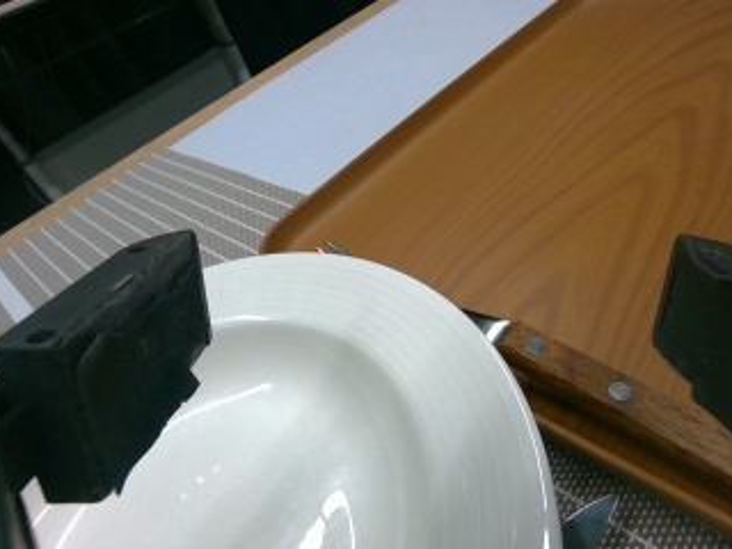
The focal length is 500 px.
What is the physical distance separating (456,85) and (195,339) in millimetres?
285

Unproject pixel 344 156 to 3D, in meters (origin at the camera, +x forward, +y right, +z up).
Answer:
(0.326, -0.014, 0.077)

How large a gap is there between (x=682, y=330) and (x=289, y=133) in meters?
0.339

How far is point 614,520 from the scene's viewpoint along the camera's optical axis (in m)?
0.128

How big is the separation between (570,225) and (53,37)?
76.27 inches

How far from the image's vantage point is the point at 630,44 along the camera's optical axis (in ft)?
1.025

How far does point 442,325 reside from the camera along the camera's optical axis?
0.153m

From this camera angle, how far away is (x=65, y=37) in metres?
1.650

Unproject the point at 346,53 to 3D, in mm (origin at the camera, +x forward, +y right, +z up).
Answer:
(484, -18, 216)

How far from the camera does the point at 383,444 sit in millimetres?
150

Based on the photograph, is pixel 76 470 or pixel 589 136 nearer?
pixel 76 470

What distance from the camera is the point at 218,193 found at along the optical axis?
1.126ft

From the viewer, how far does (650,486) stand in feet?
0.397

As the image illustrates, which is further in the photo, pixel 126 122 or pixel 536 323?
pixel 126 122

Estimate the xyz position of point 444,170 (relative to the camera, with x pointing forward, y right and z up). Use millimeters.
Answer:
(268, 43, 57)

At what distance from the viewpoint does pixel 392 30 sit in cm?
49.4

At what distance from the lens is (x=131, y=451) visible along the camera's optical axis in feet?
0.242

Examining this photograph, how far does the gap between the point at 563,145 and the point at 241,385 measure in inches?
7.71

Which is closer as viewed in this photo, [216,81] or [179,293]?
[179,293]

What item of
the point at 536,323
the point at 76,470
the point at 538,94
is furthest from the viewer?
the point at 538,94

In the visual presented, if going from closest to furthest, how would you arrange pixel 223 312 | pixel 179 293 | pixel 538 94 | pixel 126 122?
pixel 179 293, pixel 223 312, pixel 538 94, pixel 126 122

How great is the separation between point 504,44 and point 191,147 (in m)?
0.262

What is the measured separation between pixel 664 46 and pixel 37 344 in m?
0.357
